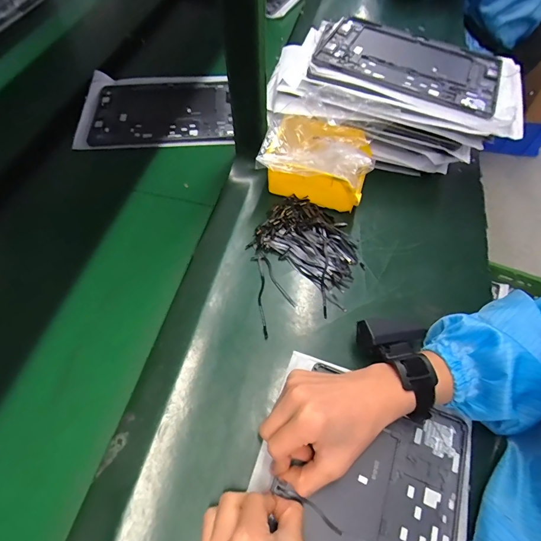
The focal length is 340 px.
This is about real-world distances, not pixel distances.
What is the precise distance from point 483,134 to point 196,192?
15.84 inches

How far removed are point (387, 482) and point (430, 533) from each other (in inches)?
2.00

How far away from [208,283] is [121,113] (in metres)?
0.394

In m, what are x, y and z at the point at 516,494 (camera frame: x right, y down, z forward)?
(0.232, 0.212, 0.322)

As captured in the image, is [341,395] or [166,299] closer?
[341,395]

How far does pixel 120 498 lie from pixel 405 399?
0.280m

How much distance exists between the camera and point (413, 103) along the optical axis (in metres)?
0.459

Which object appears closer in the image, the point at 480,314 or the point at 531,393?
the point at 531,393

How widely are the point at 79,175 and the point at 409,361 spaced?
25.23 inches

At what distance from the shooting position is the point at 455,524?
31.3cm

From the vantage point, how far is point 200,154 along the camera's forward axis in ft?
1.846

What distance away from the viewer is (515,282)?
3.349 ft

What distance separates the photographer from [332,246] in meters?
0.460

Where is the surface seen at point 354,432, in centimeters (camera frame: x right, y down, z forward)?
(7.3, 14.1, 29.7)

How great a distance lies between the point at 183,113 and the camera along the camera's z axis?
0.617 m

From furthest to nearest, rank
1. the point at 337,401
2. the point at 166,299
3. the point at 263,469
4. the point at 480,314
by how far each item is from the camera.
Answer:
the point at 166,299 > the point at 480,314 > the point at 263,469 > the point at 337,401

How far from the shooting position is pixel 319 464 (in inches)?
11.78

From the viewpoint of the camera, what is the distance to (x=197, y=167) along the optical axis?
1.788 ft

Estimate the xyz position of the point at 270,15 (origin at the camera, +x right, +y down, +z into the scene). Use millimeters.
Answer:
(-1, -597, 797)

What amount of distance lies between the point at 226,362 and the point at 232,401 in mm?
42

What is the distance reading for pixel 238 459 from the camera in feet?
1.113

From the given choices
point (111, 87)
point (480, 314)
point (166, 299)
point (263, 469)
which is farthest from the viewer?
point (111, 87)

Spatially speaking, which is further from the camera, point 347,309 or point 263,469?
point 347,309
